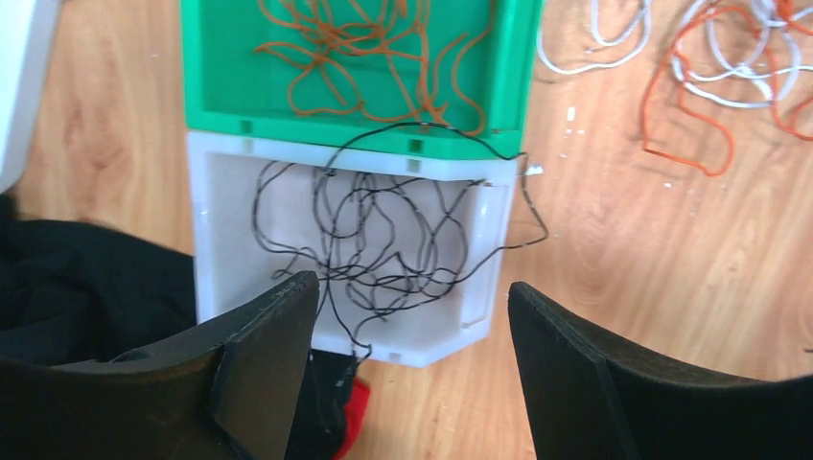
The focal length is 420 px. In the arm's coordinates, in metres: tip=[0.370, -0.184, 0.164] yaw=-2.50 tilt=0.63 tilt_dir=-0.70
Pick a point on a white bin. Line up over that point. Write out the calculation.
White bin: at (425, 333)
Going straight down, the gripper lands at: (449, 209)
Offset right in the picture ≈ -0.007 m
Offset up in the picture ≈ -0.067 m
Picture right, in the arm's axes = (cos(yaw), sin(yaw)) = (cos(-2.50), sin(-2.50)) = (-0.801, -0.598)
Picture up, in the arm's axes = (-sin(yaw), cos(yaw)) = (0.598, -0.801)
Move = offset right × picture right + offset up × picture up = -0.007 × (-0.801, -0.598) + (-0.067) × (0.598, -0.801) = (-0.034, 0.058) m
Target = tip + move = (0.370, -0.184) + (-0.034, 0.058) = (0.336, -0.126) m
Distance to move = √((-0.034)² + 0.058²) = 0.067 m
Lined up before moving (within 0.02 m)? 0.067 ≥ 0.02, so no
